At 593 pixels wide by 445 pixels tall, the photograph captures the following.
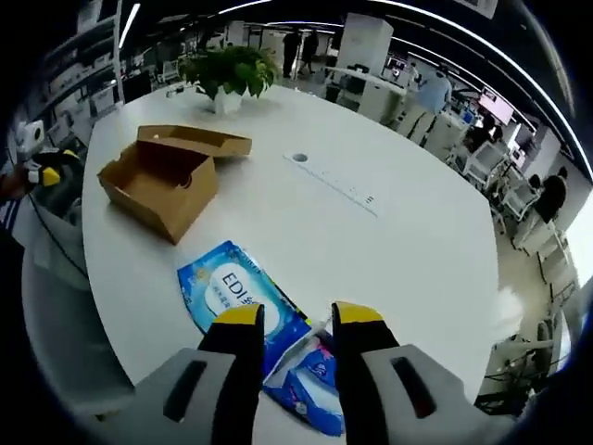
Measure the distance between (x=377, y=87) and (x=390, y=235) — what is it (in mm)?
2945

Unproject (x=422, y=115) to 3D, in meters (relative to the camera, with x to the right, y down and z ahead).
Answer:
(1.589, -1.318, 1.838)

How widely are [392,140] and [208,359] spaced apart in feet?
2.855

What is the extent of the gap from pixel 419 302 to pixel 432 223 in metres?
0.232

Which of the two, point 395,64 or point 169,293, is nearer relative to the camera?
point 169,293

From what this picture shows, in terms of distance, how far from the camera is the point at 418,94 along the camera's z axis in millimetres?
1701

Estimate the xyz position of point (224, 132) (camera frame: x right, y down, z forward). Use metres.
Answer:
(-0.241, -0.289, 0.570)

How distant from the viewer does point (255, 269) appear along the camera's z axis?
26.0 centimetres

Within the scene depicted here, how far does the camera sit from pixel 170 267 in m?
0.274

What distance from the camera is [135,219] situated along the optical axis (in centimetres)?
31.5

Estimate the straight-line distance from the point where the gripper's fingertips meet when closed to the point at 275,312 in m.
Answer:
0.126

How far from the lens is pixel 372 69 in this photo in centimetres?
365.7

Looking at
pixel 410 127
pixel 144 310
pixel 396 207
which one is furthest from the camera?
pixel 410 127

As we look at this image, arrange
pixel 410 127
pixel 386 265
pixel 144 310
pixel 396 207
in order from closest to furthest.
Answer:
pixel 144 310 → pixel 386 265 → pixel 396 207 → pixel 410 127

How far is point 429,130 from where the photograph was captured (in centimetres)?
201.0

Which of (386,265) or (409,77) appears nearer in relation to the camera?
(386,265)

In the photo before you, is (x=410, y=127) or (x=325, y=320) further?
(x=410, y=127)

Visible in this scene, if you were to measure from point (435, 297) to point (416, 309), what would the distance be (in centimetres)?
6.2

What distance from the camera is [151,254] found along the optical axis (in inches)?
11.03

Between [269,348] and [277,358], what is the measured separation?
0.69 inches

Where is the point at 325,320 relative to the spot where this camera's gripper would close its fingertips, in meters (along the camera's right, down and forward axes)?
(0.031, 0.094, 0.132)

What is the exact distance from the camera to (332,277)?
0.307 metres

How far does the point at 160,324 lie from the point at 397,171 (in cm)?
69.4

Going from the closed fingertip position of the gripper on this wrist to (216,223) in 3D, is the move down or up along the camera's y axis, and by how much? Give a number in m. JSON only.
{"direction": "up", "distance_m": 0.047}

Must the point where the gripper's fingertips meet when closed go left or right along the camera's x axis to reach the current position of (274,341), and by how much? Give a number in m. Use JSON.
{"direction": "left", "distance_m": 0.039}

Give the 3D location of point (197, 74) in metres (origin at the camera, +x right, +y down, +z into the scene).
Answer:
(-0.363, -0.528, 0.496)

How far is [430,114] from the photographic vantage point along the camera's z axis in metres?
1.755
